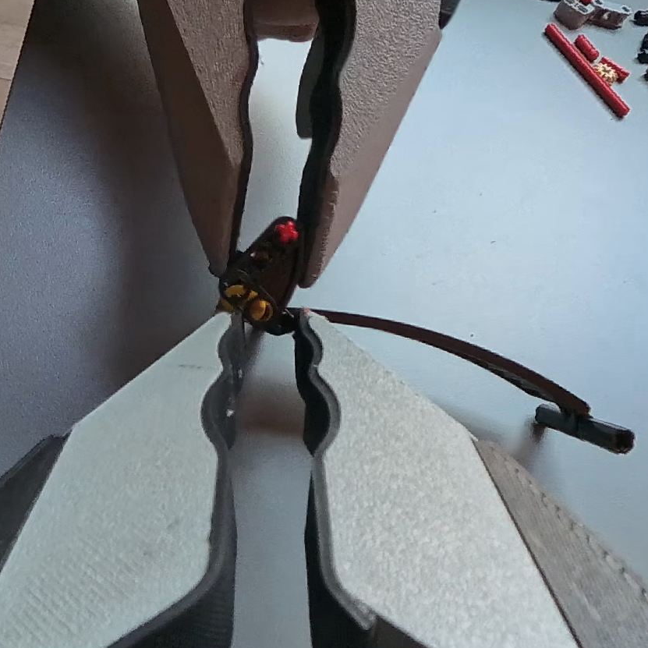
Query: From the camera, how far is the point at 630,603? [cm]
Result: Around 7.2 centimeters
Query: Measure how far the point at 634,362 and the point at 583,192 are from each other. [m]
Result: Around 0.084 meters
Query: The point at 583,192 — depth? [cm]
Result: Around 28.4 centimeters
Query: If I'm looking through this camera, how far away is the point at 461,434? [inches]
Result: Around 3.8 inches
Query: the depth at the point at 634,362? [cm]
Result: Around 23.8 centimeters
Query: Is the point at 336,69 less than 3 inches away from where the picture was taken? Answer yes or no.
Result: No
